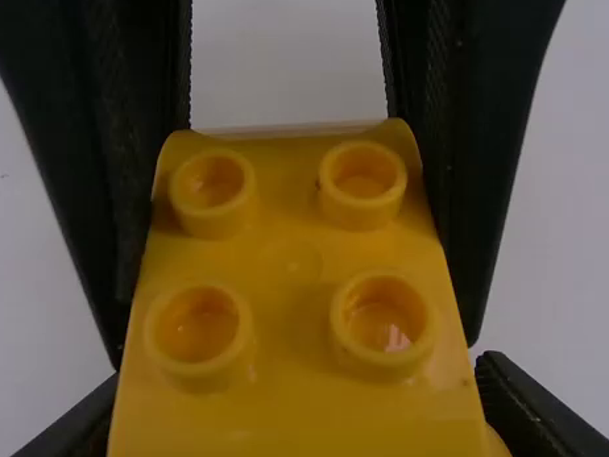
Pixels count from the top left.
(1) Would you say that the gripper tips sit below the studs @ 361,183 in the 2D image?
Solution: yes
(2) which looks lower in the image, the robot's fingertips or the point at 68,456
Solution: the point at 68,456
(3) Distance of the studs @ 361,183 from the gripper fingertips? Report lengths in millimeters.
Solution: around 52 millimeters
